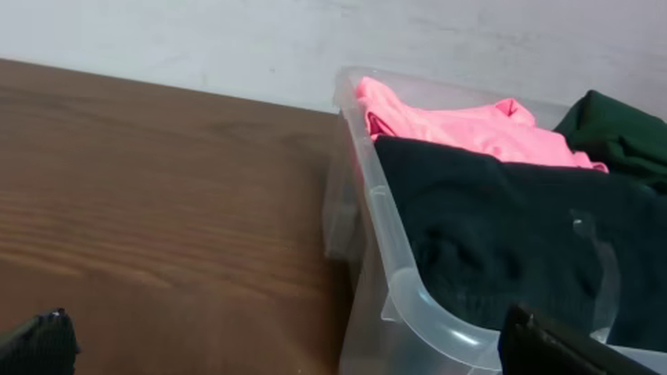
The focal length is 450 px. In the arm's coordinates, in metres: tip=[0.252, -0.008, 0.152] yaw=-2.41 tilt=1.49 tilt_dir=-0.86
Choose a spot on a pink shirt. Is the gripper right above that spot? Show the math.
Pink shirt: pixel (490, 129)
Going straight down, the gripper lands: below the image
Gap right in the image ~ 0.162 m
Gap up in the image ~ 0.225 m
Image right, in the arm's axes = (cos(yaw), sin(yaw)) = (cos(-2.41), sin(-2.41)) = (-0.744, -0.668)
Image up, in the arm's axes = (-sin(yaw), cos(yaw)) = (0.668, -0.744)
Move = gap right * image right + gap up * image up = 0.162 * (-0.744, -0.668) + 0.225 * (0.668, -0.744) = (0.030, -0.276) m
New position = tip + move = (0.252, -0.008) + (0.030, -0.276) = (0.282, -0.284) m
Distance to move = sqrt(0.030**2 + (-0.276)**2) = 0.278 m
Lined up (within 0.02 m)? 0.278 >= 0.02, so no
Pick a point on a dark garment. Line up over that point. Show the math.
Dark garment: pixel (490, 211)
Going straight down, the gripper lands: below the image
Gap right in the image ~ 0.114 m
Gap up in the image ~ 0.115 m
Image right, in the arm's axes = (cos(yaw), sin(yaw)) = (cos(-2.41), sin(-2.41)) = (-0.744, -0.668)
Image up, in the arm's axes = (-sin(yaw), cos(yaw)) = (0.668, -0.744)
Move = gap right * image right + gap up * image up = 0.114 * (-0.744, -0.668) + 0.115 * (0.668, -0.744) = (-0.008, -0.162) m
New position = tip + move = (0.252, -0.008) + (-0.008, -0.162) = (0.244, -0.170) m
Distance to move = sqrt((-0.008)**2 + (-0.162)**2) = 0.162 m
Lined up before moving (within 0.02 m)? 0.162 >= 0.02, so no
